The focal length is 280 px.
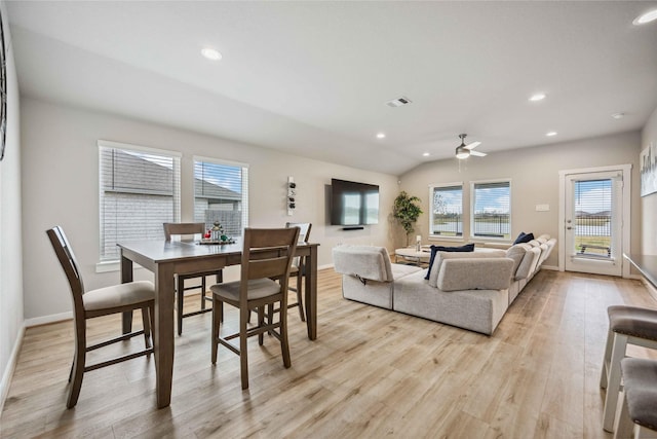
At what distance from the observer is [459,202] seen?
7160 millimetres

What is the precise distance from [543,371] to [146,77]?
4.38 metres

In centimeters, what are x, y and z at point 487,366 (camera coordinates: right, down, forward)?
(120, 111, 211)

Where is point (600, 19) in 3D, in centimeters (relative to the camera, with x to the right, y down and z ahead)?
(204, -151, 210)

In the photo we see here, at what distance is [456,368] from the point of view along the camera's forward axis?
2.08 m

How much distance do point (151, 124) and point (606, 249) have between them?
7.98 metres

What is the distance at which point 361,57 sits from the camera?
2602 mm

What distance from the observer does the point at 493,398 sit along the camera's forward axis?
174cm

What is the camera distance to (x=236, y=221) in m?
4.60

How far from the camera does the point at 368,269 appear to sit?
10.7 ft

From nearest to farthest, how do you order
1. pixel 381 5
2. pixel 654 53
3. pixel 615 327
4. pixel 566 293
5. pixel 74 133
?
pixel 615 327
pixel 381 5
pixel 654 53
pixel 74 133
pixel 566 293

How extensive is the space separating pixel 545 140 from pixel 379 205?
3756 millimetres

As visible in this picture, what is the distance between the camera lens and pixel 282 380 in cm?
192

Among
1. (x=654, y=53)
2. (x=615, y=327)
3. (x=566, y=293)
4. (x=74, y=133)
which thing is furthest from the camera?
(x=566, y=293)

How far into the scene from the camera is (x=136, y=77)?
9.30 ft

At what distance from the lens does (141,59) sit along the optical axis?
256 centimetres

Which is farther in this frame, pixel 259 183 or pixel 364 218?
pixel 364 218

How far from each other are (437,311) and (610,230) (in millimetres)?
4810

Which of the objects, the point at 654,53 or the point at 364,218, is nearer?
the point at 654,53

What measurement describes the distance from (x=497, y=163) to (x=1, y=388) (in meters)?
7.97

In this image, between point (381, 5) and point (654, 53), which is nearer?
point (381, 5)

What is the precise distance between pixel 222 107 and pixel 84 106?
1.44m

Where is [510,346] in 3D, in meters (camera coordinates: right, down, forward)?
(1.58, 1.10, 2.42)
